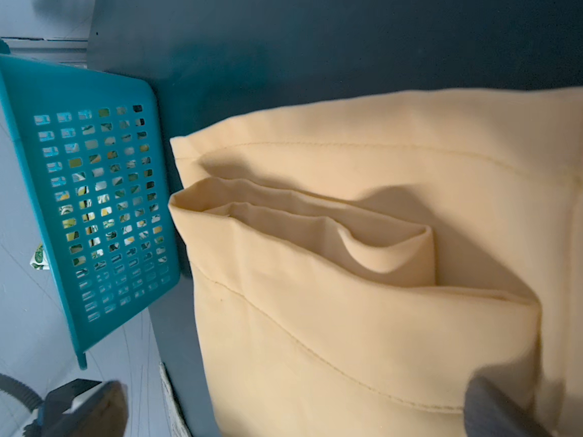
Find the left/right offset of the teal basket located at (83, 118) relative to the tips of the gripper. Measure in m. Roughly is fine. 0.16 to the left
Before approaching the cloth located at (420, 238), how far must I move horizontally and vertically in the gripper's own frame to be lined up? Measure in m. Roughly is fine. 0.04 to the right, 0.04 up
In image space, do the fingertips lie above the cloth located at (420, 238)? no
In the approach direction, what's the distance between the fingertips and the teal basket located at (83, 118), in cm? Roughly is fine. 20
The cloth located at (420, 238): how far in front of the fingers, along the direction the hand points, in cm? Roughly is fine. 2
